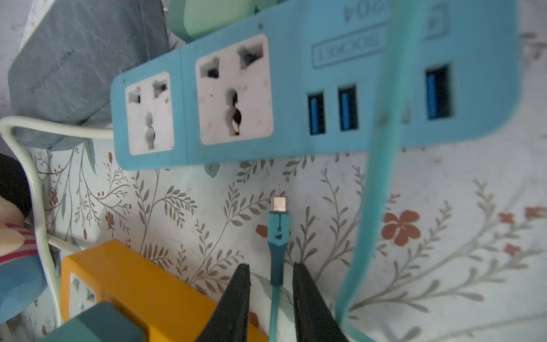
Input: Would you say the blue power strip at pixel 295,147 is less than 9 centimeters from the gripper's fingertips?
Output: yes
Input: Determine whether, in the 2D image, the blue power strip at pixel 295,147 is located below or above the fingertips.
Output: above
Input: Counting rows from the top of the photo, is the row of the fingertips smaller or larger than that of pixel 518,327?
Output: smaller
